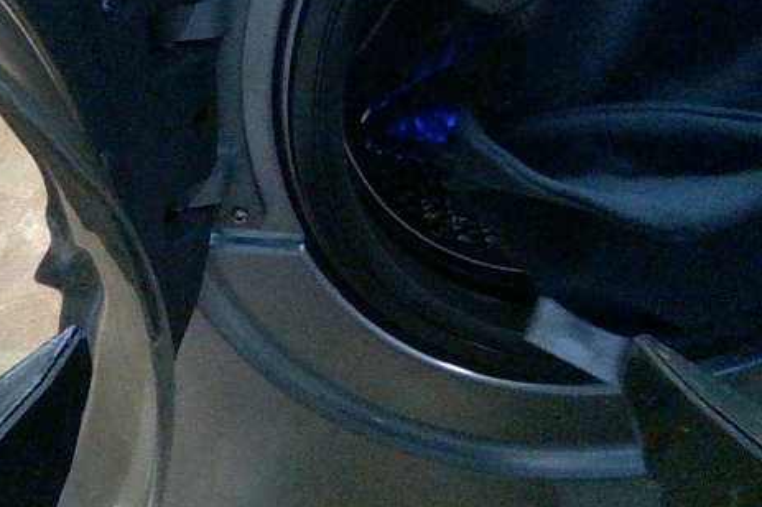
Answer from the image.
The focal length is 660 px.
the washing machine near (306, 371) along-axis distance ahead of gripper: 25.7 centimeters.
